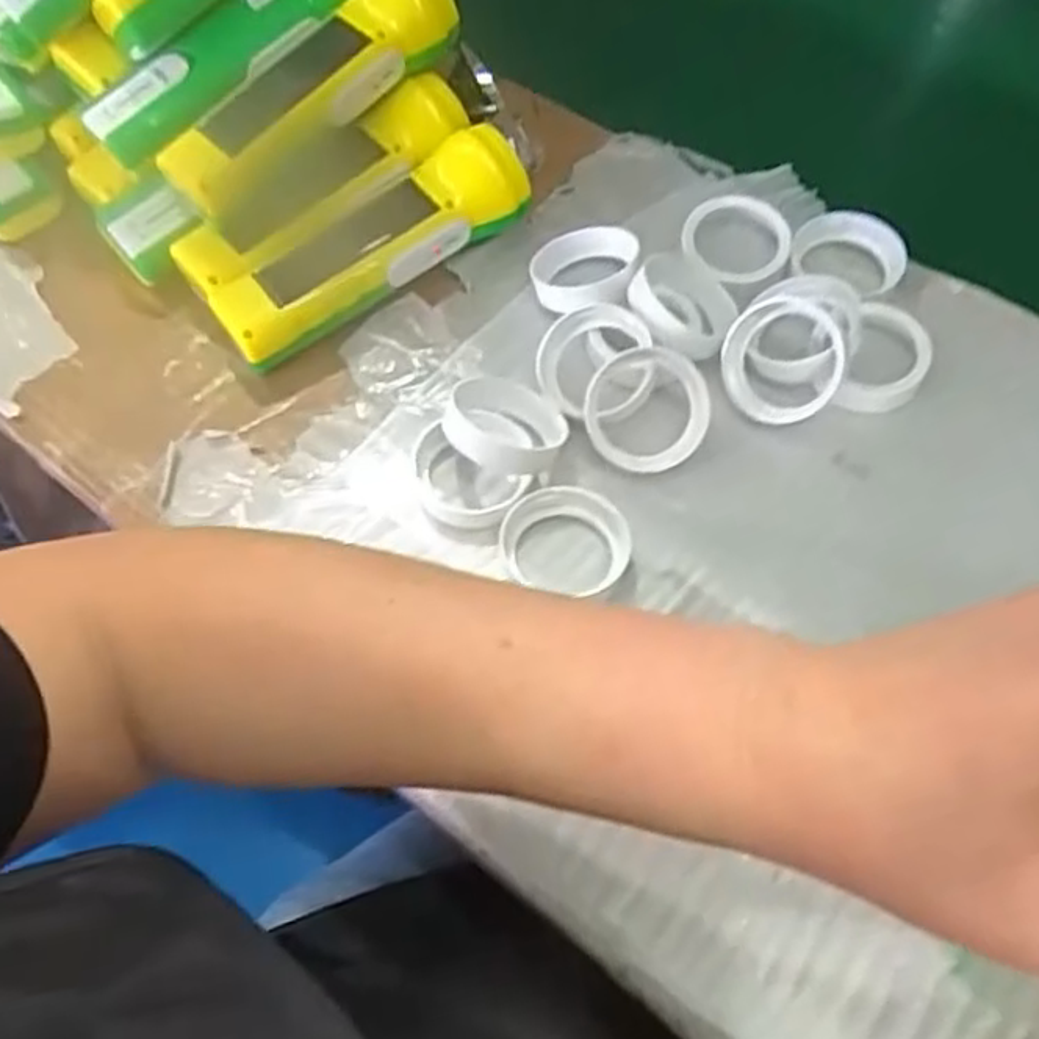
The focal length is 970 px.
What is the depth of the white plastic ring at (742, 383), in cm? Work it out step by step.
Edge pixels: (781, 296), (781, 426)
Actual size ≈ 5.8 cm
Size in pixels = 426 - 296 = 130 px
Distance from the camera = focal length * actual size / size in pixels = 970 * 5.8 / 130 = 43.3 cm
